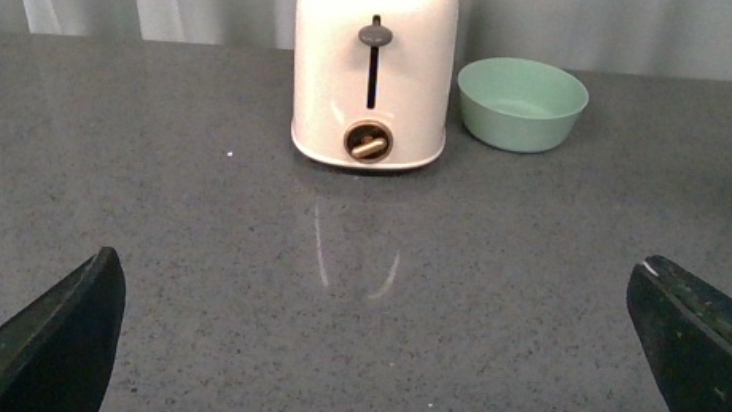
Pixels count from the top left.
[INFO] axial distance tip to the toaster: 35cm.
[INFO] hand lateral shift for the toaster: 3cm right.
